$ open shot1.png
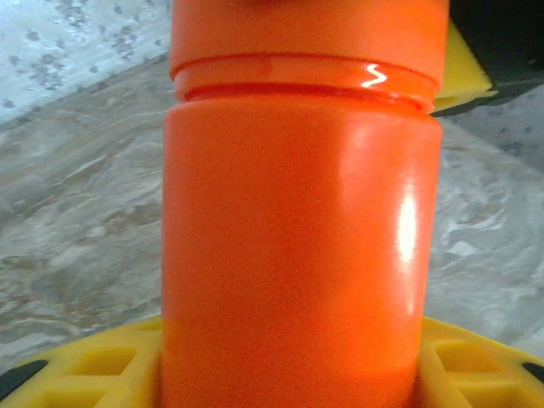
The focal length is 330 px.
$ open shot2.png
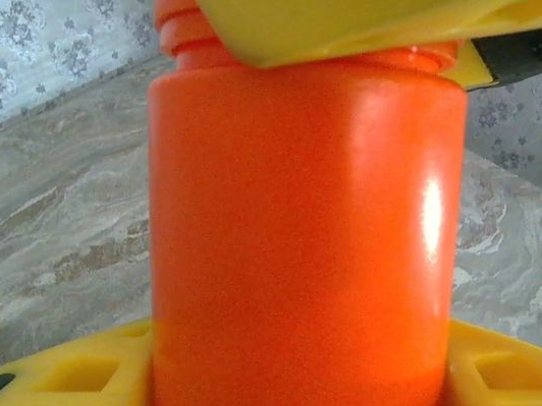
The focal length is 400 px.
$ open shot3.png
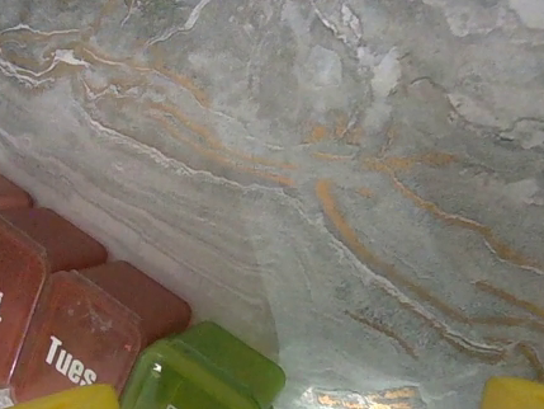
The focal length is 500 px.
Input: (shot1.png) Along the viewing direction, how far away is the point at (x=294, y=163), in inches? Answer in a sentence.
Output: The point at (x=294, y=163) appears at a camera distance of 1.9 inches.
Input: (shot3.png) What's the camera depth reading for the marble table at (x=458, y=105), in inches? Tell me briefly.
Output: The depth of the marble table at (x=458, y=105) is 3.9 inches.
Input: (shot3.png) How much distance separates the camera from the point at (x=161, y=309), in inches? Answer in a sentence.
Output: The point at (x=161, y=309) has a depth from the camera of 4.5 inches.
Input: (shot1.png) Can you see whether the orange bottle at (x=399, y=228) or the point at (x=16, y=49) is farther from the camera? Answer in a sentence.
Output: From the camera's viewpoint, the farther of the orange bottle at (x=399, y=228) and the point at (x=16, y=49) is the point at (x=16, y=49).
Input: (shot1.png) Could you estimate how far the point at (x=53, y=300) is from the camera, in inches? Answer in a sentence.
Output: Looking through the camera, the point at (x=53, y=300) is about 11.4 inches away.
